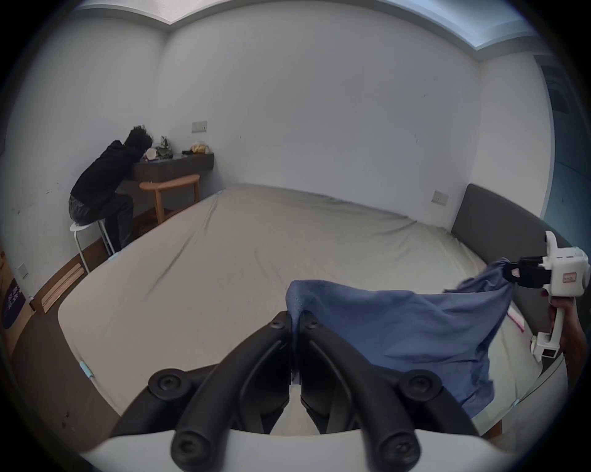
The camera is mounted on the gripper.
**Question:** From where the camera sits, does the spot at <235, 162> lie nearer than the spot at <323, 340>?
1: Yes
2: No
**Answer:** 2

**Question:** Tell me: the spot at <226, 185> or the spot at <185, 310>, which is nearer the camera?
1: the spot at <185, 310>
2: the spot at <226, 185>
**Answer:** 1

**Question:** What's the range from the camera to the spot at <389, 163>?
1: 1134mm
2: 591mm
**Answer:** 1

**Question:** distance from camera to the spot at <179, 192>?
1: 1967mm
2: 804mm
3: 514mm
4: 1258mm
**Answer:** 4

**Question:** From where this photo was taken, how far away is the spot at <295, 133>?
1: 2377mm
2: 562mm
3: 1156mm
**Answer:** 3

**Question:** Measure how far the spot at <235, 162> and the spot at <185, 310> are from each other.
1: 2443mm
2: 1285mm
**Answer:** 2

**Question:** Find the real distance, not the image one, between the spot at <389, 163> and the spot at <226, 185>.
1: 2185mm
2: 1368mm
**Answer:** 2

